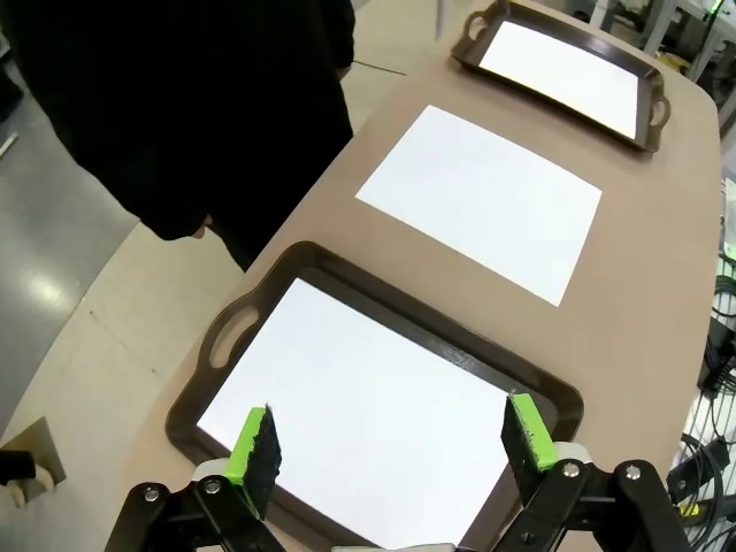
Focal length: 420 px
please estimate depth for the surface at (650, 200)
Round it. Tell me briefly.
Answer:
The distance from the camera to the surface at (650, 200) is 0.53 m.
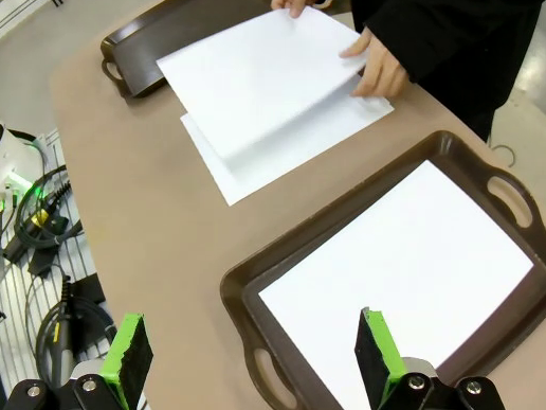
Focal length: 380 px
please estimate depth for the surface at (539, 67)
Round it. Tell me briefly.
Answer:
The distance from the camera to the surface at (539, 67) is 1.58 m.
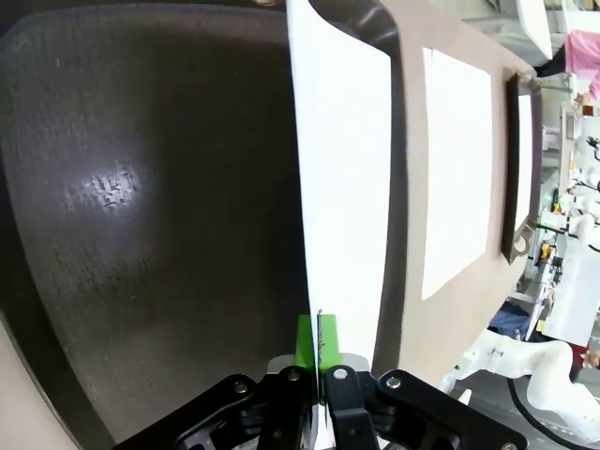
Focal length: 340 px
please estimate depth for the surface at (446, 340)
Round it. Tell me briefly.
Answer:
The distance from the camera to the surface at (446, 340) is 0.50 m.
